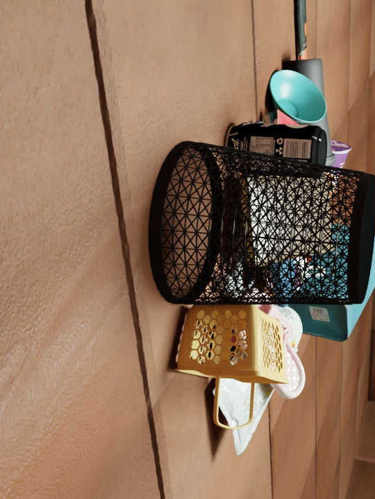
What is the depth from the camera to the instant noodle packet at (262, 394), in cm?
111.7
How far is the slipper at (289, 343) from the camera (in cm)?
107.6
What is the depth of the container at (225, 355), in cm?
90.9
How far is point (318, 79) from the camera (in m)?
1.234
